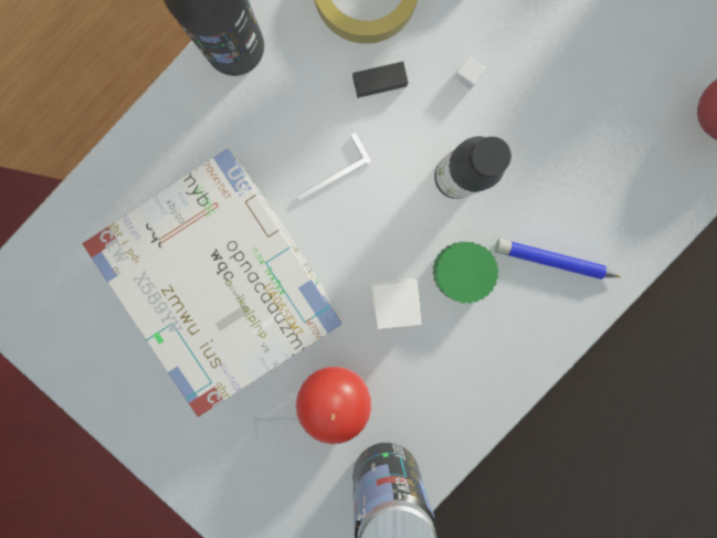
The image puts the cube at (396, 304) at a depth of 0.562 m.
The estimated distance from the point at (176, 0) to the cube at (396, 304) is 0.311 m.
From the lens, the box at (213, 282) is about 0.535 m away.
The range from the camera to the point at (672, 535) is 0.651 m.
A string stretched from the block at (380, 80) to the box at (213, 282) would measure 0.249 m.
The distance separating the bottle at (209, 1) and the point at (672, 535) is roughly 0.691 m.
